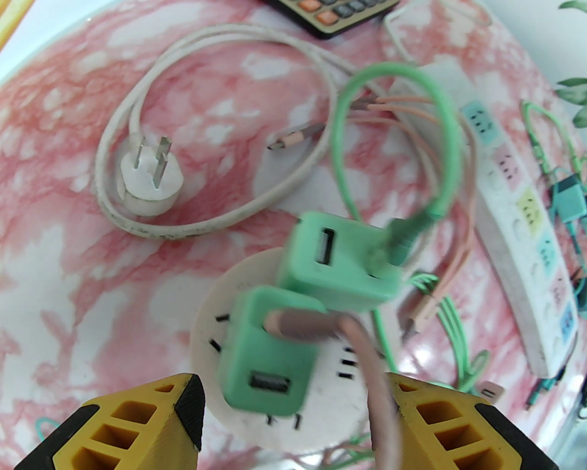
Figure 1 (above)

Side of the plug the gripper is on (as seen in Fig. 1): right
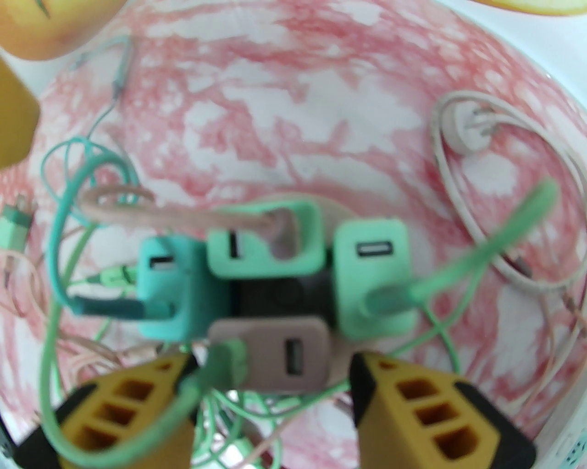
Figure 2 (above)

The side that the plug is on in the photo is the right.
